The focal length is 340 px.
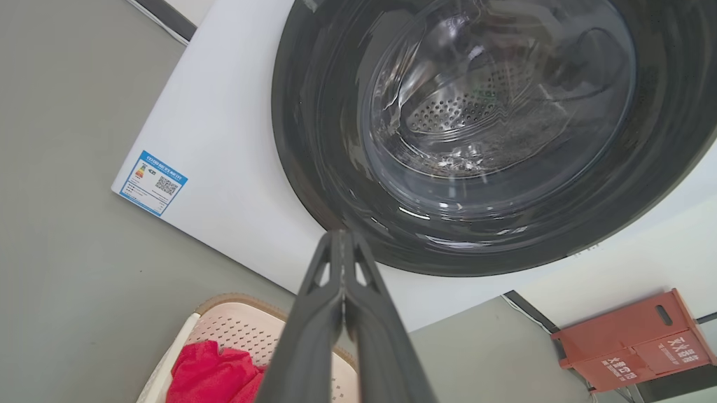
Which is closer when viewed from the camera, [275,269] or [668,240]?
[275,269]

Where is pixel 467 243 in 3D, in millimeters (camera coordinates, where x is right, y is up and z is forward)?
(154, -59, 495)

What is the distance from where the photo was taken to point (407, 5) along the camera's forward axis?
305 mm

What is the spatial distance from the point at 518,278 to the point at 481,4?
0.41 m

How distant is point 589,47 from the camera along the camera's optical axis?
348 millimetres

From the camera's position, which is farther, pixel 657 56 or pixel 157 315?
pixel 157 315

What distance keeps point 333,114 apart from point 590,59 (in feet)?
0.91

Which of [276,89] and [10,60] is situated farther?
[10,60]

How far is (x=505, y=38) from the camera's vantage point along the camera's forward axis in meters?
0.36

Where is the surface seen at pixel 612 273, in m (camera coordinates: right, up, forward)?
(0.833, -0.236, 1.143)

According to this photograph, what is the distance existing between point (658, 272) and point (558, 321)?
0.37 m

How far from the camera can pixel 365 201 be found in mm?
447

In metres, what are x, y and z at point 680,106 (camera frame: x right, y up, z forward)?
(0.334, 0.099, 0.351)

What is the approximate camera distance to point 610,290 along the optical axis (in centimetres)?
119.9

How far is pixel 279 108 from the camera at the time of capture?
0.35m

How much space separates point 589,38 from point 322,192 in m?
0.33

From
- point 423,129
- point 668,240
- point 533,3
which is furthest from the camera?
point 668,240

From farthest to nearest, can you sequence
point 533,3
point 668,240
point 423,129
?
point 668,240, point 423,129, point 533,3

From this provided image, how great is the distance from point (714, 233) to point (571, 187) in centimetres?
99.4

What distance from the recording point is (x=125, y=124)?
21.93 inches

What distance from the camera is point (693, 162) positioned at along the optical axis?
1.255ft

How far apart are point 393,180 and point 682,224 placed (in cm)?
106.6

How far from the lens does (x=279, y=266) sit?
56.2cm
